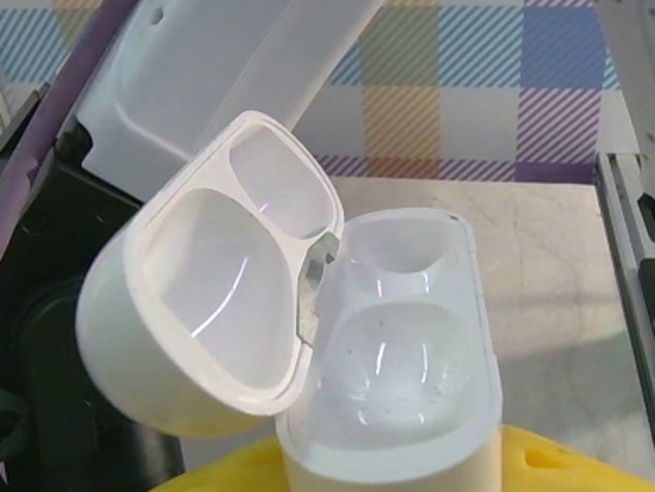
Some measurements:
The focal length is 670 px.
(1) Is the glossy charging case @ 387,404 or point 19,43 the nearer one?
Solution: The glossy charging case @ 387,404 is nearer.
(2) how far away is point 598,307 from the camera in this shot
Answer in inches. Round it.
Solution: 20 inches from the camera.
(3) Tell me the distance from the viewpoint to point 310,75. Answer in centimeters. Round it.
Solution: It's roughly 20 centimeters from the lens.
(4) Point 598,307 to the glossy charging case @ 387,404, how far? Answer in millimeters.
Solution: Around 491 millimeters, point to point.
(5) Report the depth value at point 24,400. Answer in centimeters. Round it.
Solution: Around 21 centimeters.
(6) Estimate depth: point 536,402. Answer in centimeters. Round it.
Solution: Close to 43 centimeters.
